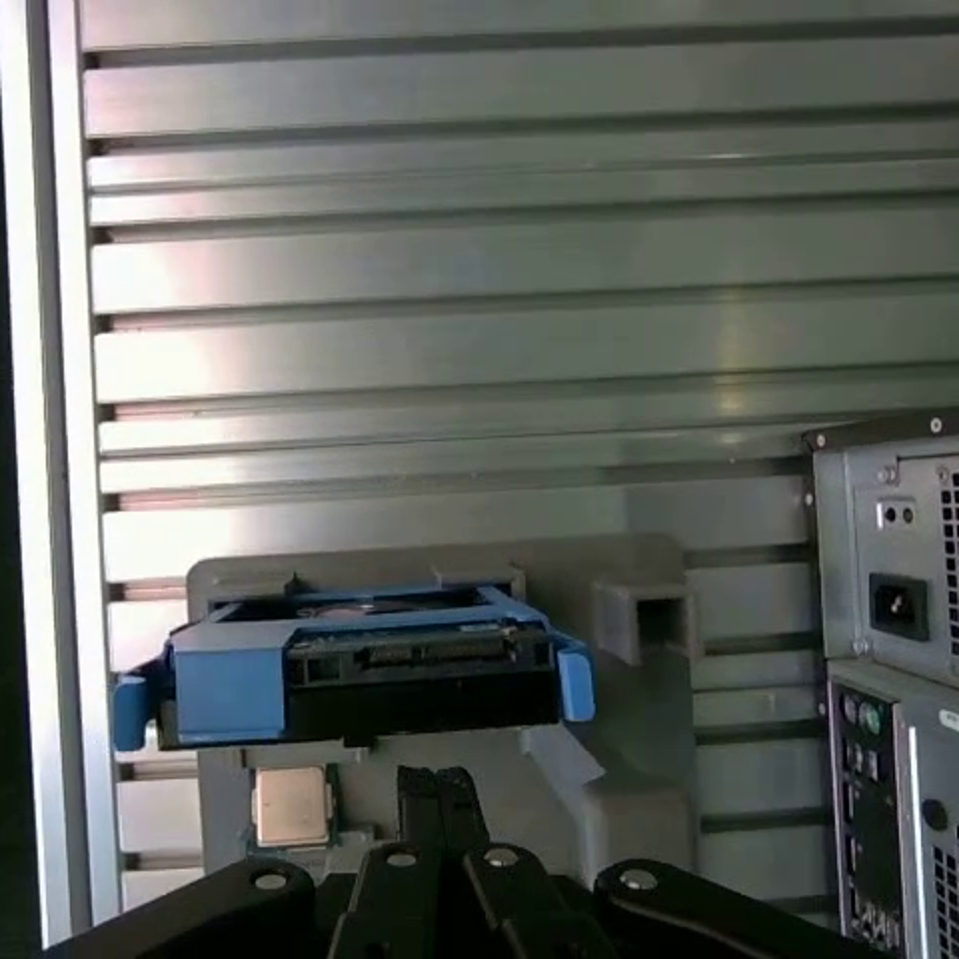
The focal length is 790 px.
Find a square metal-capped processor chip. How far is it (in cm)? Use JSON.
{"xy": [290, 798], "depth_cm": 33.2}
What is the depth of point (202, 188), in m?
0.351
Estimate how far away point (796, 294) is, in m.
0.357
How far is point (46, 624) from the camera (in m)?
0.345
